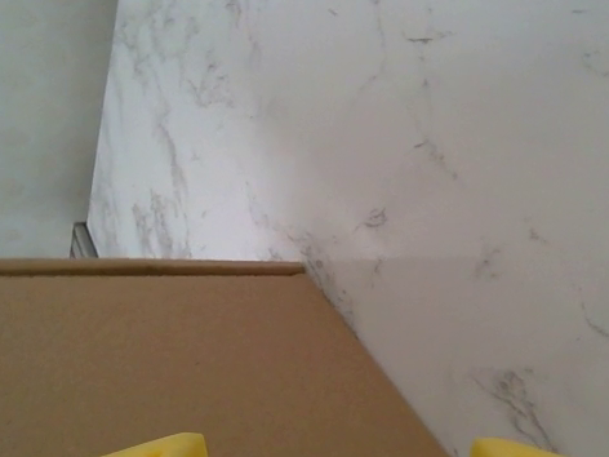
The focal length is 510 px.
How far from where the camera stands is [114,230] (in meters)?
0.549

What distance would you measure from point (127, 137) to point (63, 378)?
0.408 metres

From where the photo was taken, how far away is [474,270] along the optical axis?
0.169 metres

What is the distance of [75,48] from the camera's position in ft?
1.981

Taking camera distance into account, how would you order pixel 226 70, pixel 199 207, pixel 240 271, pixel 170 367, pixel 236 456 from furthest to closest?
pixel 199 207, pixel 226 70, pixel 240 271, pixel 170 367, pixel 236 456

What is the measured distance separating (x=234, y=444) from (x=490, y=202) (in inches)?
4.35

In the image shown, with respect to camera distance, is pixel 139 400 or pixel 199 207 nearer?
pixel 139 400

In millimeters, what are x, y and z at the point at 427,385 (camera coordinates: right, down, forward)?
(46, 59, 184)

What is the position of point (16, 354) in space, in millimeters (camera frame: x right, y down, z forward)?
(-80, 35, 143)

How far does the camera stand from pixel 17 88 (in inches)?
23.47

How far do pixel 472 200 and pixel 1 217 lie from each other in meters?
0.647

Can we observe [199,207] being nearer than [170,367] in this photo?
No

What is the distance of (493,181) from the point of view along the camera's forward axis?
16.5 cm

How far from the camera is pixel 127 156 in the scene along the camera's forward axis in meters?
0.512

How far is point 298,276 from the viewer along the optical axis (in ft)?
0.806

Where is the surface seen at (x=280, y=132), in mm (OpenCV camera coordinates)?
(-12, -51, 276)

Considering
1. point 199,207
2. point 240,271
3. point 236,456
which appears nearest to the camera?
point 236,456

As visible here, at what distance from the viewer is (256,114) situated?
30.0 cm

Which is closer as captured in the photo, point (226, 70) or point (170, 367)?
point (170, 367)

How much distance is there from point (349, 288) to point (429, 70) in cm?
9.6

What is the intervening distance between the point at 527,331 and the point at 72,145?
62.7 centimetres

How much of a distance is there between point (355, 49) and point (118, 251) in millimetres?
389

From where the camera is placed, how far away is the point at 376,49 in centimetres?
21.6
